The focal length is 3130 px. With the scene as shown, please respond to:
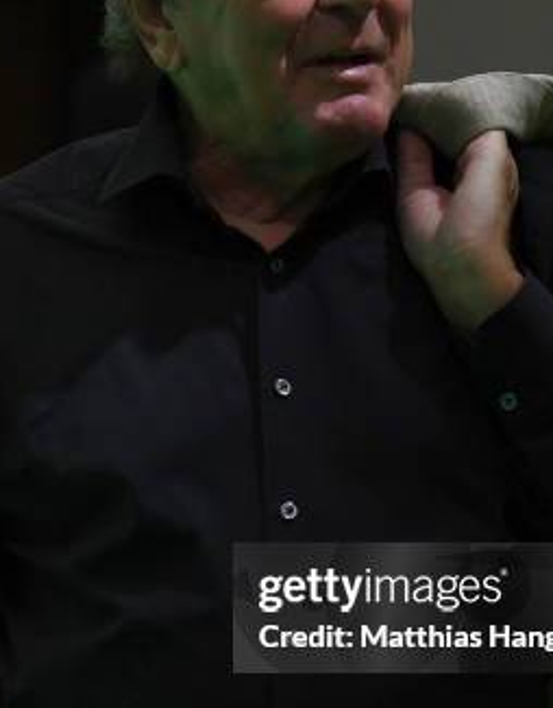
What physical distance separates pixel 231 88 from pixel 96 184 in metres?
0.15

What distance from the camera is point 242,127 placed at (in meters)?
2.46

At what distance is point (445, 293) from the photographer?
2378 mm

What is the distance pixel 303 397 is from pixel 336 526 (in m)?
0.10

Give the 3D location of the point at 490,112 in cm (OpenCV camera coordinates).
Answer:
(17, -19, 246)

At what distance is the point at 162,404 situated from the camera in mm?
2404

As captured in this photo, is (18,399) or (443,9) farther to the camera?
(443,9)

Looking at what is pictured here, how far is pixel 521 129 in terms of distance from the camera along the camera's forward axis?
97.3 inches

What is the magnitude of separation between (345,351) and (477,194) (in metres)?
0.16

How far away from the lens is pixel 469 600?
7.88 ft

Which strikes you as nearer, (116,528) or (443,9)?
(116,528)

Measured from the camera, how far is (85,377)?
7.98ft

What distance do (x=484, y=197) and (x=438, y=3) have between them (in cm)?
705

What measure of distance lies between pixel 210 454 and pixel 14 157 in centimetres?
1736

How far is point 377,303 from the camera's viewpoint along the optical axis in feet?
7.96

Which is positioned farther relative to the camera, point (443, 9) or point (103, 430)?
point (443, 9)

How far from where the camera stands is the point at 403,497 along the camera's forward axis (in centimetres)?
236

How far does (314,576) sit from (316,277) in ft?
0.77

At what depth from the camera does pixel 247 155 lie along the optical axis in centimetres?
249

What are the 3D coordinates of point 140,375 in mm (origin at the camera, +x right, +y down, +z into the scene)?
(-105, 17, 2417)

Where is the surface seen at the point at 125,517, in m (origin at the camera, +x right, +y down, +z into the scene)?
(-0.11, 0.12, 2.38)
